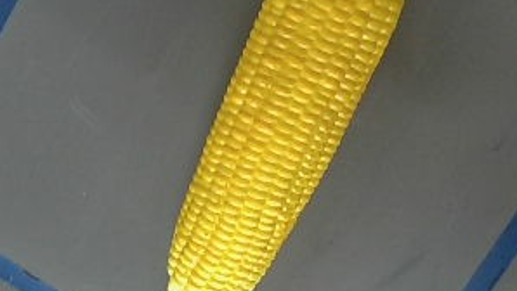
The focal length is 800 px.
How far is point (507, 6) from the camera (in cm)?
32.4
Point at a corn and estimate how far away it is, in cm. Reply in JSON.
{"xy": [281, 132], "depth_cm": 29.7}
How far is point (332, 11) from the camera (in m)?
0.287
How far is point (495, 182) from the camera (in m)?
0.333
